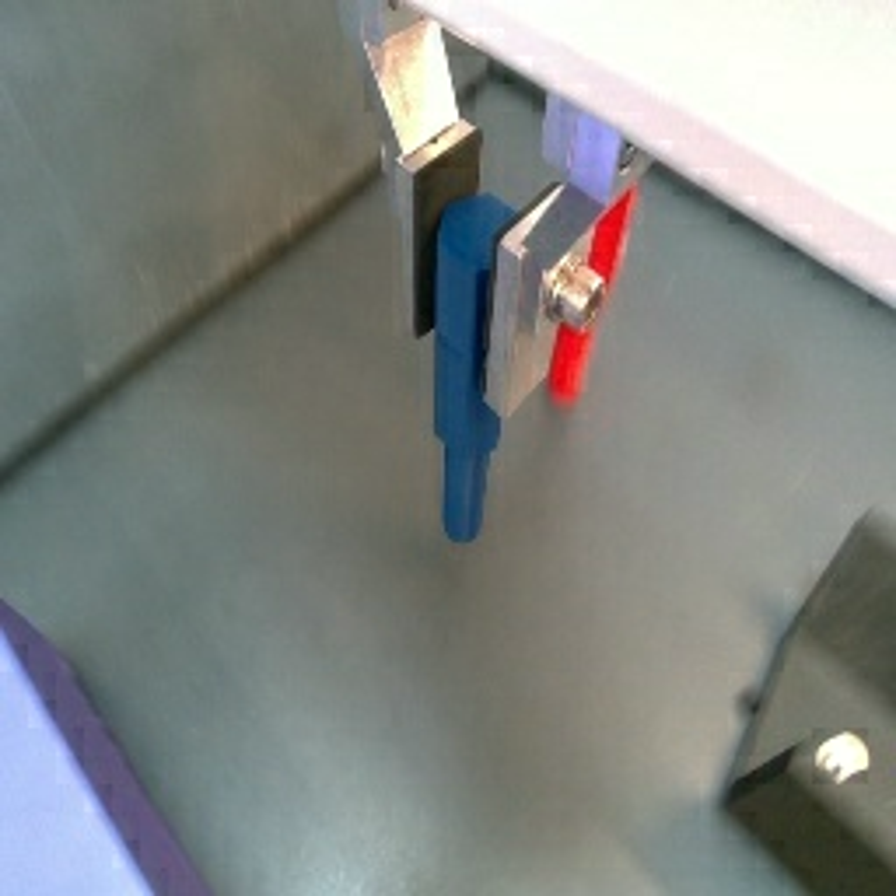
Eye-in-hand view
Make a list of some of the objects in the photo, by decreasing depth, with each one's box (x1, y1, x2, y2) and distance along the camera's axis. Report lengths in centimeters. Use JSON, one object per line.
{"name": "red stick", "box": [550, 186, 637, 406], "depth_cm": 23.7}
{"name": "purple box", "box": [0, 602, 210, 896], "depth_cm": 12.8}

